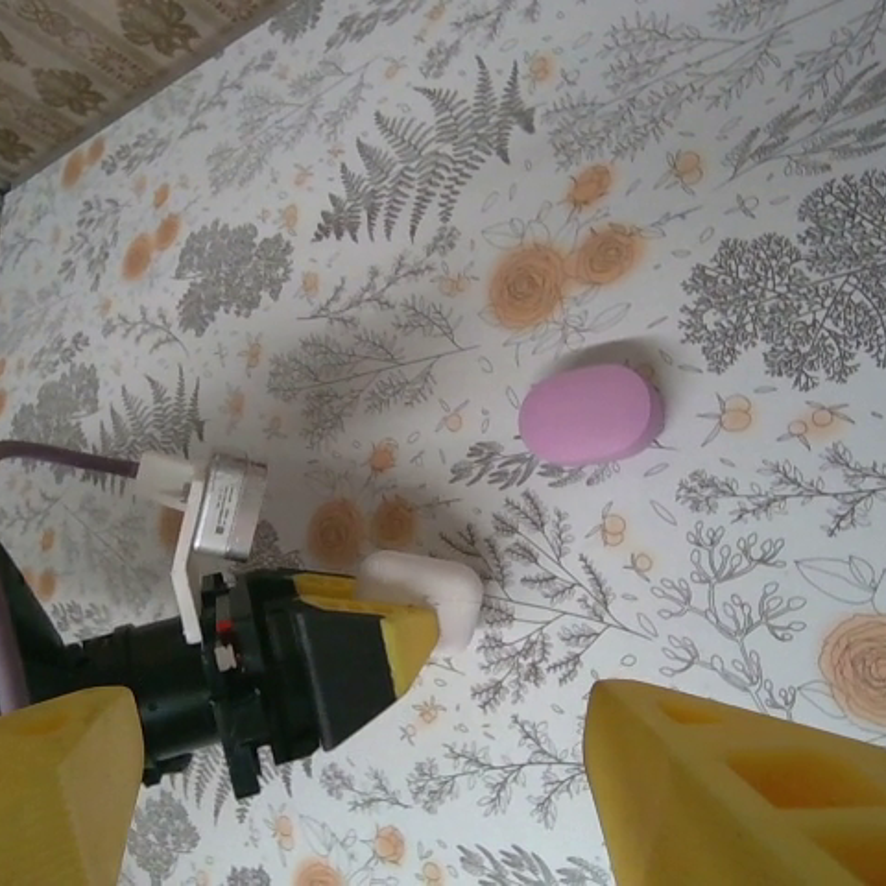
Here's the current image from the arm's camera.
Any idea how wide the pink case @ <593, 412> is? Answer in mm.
Just about 41 mm.

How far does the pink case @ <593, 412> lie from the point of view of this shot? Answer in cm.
Approximately 30.5 cm.

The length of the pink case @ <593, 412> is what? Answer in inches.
Maybe 2.4 in.

